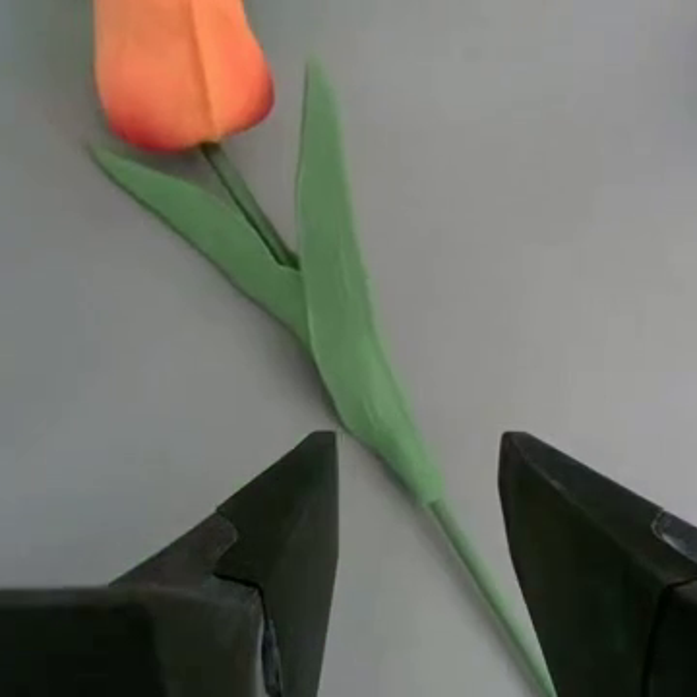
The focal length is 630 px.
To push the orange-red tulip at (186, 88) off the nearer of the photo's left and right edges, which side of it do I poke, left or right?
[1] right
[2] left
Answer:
[1]
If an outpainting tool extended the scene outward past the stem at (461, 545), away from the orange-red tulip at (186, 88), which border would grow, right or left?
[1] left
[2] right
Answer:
[2]
